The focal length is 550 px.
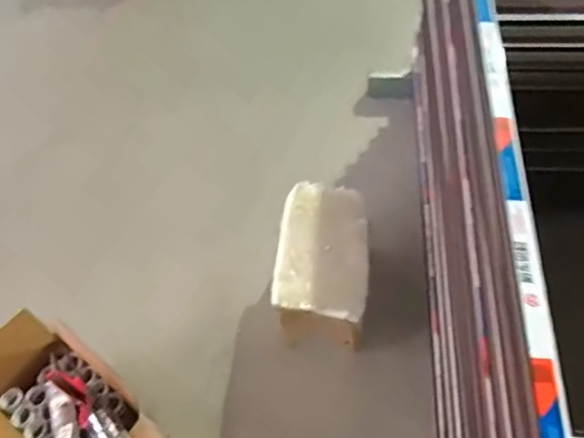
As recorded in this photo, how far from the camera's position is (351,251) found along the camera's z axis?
4.566 feet

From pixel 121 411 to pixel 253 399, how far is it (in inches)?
15.55

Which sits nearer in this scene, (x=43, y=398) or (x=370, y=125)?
(x=43, y=398)

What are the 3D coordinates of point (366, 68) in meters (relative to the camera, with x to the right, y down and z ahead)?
(0.274, -0.549, 2.003)

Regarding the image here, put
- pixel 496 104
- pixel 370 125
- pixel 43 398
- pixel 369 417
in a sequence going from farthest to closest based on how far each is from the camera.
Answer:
pixel 370 125 > pixel 369 417 > pixel 43 398 > pixel 496 104

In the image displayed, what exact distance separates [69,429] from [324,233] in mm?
736

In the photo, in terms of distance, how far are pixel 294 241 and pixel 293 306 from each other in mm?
205

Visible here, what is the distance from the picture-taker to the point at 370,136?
6.304 feet

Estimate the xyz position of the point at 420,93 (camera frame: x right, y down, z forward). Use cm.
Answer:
(39.8, -38.9, 168.9)

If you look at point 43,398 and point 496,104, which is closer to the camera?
point 496,104

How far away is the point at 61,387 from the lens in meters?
1.21

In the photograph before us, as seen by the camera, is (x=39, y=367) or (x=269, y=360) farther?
(x=269, y=360)

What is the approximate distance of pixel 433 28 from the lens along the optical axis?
151.8 centimetres

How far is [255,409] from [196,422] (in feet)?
0.55

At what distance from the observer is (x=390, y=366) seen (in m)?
1.46

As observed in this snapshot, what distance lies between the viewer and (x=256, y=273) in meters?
1.64

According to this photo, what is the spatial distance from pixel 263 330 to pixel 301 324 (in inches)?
4.38

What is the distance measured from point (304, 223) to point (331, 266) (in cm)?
14.6

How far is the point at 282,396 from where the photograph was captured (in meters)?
1.51

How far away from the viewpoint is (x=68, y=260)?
2198 millimetres

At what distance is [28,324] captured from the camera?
131.5 centimetres

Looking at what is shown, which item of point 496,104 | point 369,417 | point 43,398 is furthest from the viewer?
point 369,417

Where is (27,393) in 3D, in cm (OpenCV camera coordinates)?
(-62.3, 41.0, 128.8)
